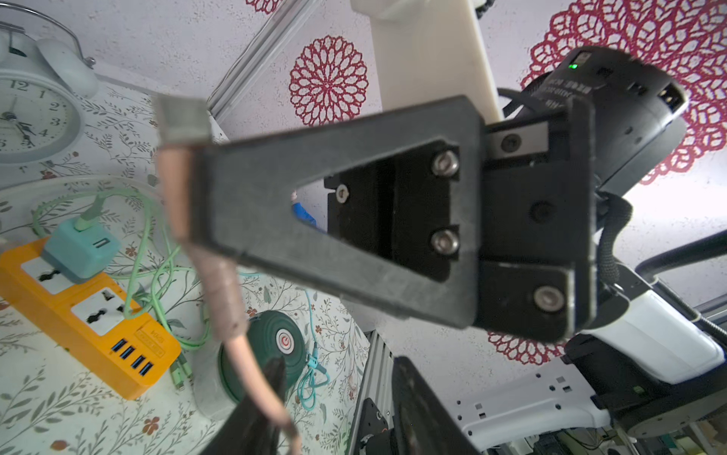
Q: Which vertical direction in the frame gets the orange power strip at pixel <130, 351> over to the alarm clock at pixel <46, 78>?
[A] up
[B] down
A: [A] up
Q: Which horizontal direction in the frame should the gripper slide to get away from the orange power strip at pixel <130, 351>?
[A] left
[B] right
A: [B] right
Q: Based on the image, should the gripper go right or left to steer clear of the alarm clock at pixel <46, 78>?
[A] left
[B] right
A: [B] right
Q: Does a forward translation of 33 cm carry the gripper's fingertips past the point level with the alarm clock at pixel <46, 78>?
[A] No
[B] Yes
A: [B] Yes
